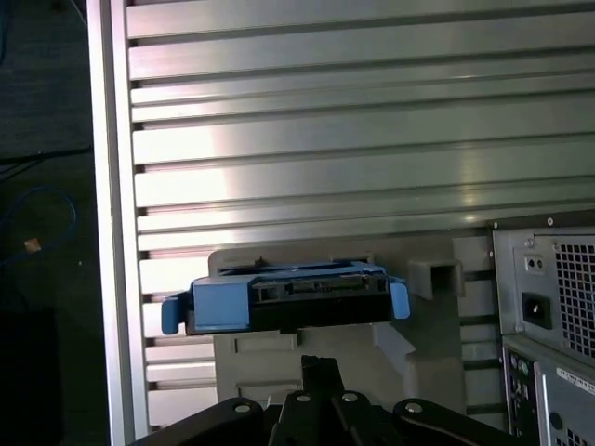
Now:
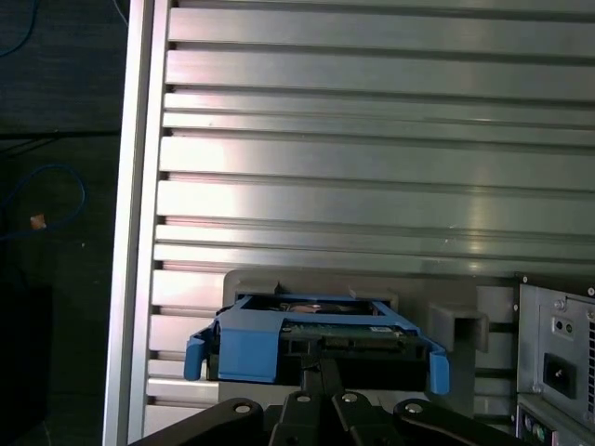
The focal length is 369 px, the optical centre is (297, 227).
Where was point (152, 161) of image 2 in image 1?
[126, 156]
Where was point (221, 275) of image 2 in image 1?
[205, 257]
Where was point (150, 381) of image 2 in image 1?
[149, 368]
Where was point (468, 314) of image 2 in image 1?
[442, 262]
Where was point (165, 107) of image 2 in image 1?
[132, 103]
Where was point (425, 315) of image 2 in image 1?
[405, 272]
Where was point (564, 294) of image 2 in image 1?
[531, 231]
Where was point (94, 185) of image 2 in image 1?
[83, 202]
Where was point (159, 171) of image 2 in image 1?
[134, 165]
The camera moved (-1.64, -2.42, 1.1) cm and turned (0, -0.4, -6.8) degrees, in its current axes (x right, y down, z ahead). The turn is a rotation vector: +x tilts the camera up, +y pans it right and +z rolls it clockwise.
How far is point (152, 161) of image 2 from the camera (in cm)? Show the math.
Same point in image 1: (126, 156)
Lens distortion: small
Corrected for the turn = (126, 156) rotated by (0, 0.4, 6.8) degrees = (139, 137)
Parallax in y = 137 - 161 = -24 px
Pixels from centre = 137 - 227 = -90 px
Depth = (focal length * move down - pixels from centre * move ahead) / parallax = (369 * (-2.42) - (-90) * 1.1) / (-24) = (-892.98 - (-99)) / (-24) = -793.98 / (-24) = 33.1 cm
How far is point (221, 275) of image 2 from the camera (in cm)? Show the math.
Same point in image 1: (205, 257)
Lens distortion: small
Corrected for the turn = (205, 257) rotated by (0, 0.4, 6.8) degrees = (205, 246)
Parallax in y = 246 - 275 = -29 px
Pixels from centre = 246 - 227 = 19 px
Depth = (focal length * move down - pixels from centre * move ahead) / parallax = (369 * (-2.42) - 19 * 1.1) / (-29) = (-892.98 - 20.9) / (-29) = -913.88 / (-29) = 31.5 cm
